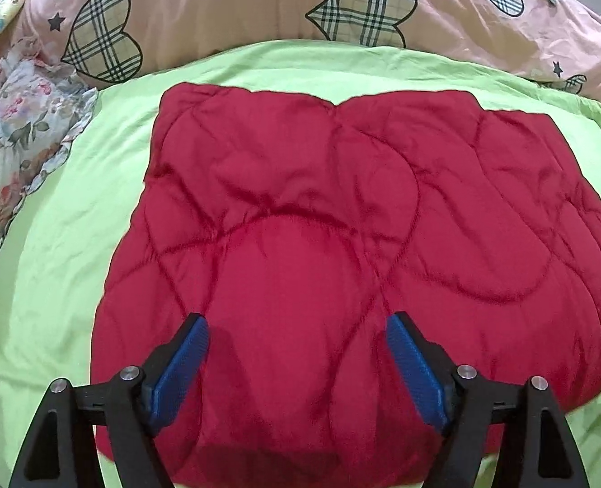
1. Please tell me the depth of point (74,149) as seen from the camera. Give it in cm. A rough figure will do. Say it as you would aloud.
Thirty-five centimetres
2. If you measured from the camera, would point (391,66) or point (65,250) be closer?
Point (65,250)
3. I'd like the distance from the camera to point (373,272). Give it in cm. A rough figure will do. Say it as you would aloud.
Fourteen centimetres
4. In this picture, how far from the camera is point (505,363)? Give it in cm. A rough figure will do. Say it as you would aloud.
Ten centimetres
